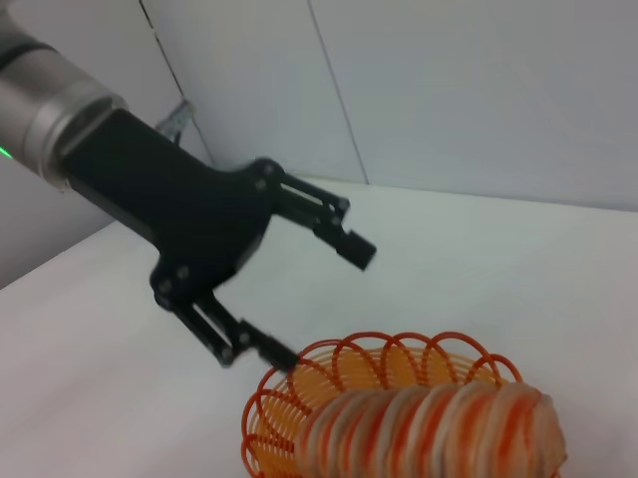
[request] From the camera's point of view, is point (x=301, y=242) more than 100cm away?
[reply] no
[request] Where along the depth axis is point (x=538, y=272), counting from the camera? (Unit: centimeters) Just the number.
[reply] 45.0
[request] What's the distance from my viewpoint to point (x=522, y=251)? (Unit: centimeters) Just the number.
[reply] 48.1
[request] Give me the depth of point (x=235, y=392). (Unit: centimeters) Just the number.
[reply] 45.2
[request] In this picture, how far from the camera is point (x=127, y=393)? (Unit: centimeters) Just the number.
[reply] 50.4
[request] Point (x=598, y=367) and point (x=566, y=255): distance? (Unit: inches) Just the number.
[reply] 4.8
